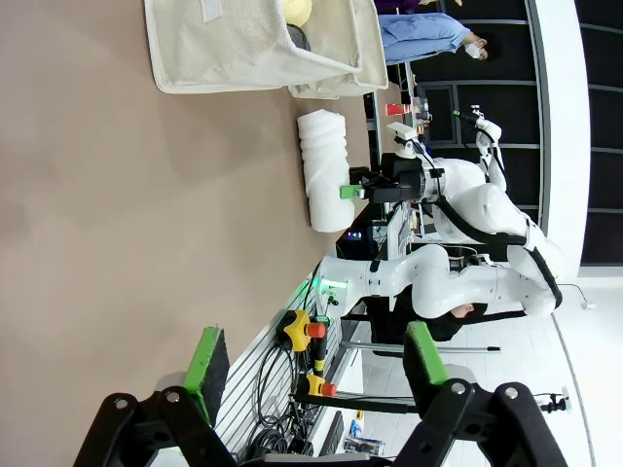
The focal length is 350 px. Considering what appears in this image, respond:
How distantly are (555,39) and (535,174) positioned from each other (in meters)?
1.659

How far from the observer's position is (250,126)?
451 mm

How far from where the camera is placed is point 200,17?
249mm

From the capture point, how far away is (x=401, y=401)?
2.446 ft

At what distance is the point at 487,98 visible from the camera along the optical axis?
11.934 ft

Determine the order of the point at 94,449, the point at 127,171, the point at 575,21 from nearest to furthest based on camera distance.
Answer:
the point at 94,449 < the point at 127,171 < the point at 575,21

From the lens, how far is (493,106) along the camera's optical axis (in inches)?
142.85

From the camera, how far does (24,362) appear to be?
0.560 feet

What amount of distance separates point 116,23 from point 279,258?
388 millimetres

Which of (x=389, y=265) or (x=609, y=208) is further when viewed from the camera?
(x=609, y=208)

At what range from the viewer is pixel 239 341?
16.83 inches

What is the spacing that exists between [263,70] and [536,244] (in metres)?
0.619

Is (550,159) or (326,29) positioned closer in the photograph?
(326,29)

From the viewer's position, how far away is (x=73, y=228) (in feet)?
0.714

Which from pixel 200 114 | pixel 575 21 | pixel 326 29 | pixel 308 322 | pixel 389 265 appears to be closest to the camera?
pixel 200 114

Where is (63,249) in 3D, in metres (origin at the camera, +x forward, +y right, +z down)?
(0.210, -0.177, 0.007)

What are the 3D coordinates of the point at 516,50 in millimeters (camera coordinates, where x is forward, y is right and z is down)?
(3258, 2444, -2246)

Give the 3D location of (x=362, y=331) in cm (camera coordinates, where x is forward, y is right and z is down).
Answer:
(320.5, 48.7, 86.2)

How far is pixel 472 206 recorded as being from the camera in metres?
0.606

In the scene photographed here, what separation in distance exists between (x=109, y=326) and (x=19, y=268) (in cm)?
9.2

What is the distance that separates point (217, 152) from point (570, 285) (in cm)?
453.5

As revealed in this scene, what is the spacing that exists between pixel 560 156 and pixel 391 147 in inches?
95.17

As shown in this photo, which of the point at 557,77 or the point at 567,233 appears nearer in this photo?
the point at 557,77
